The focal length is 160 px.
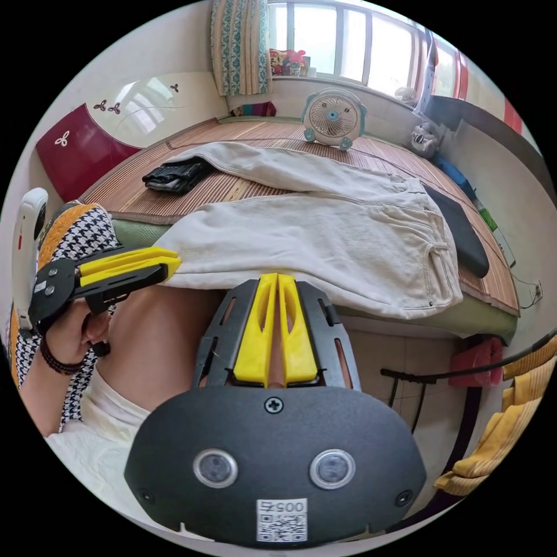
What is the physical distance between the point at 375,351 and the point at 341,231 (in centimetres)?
75.2

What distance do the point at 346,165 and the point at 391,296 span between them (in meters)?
0.565

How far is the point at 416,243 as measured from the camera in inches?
12.20

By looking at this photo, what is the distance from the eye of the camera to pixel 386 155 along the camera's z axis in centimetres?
76.0

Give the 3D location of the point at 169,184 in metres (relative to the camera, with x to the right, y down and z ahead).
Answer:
(-0.385, -0.336, 0.428)

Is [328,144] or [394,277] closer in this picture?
[394,277]

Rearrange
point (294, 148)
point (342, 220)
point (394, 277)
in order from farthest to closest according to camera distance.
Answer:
point (294, 148) > point (342, 220) > point (394, 277)

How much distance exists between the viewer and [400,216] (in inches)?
13.56

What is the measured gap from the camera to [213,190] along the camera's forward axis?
45.4 centimetres

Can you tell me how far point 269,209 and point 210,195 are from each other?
0.212 metres

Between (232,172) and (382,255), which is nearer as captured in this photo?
(382,255)

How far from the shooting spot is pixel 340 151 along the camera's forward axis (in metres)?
0.679

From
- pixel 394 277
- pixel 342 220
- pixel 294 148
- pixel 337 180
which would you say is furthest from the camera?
pixel 294 148

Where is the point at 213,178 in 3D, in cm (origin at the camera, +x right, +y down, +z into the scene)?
(-24.0, -37.1, 48.8)

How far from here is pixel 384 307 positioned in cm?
27.7

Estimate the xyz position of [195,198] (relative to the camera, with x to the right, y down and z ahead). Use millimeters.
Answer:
(-273, -267, 444)

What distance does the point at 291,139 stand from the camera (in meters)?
0.728

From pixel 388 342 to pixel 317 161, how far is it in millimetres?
985

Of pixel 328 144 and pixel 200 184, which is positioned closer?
pixel 200 184

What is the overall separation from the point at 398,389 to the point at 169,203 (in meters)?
1.390

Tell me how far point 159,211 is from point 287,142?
2.421ft

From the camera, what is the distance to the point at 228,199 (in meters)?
0.430

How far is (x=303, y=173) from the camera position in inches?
18.00
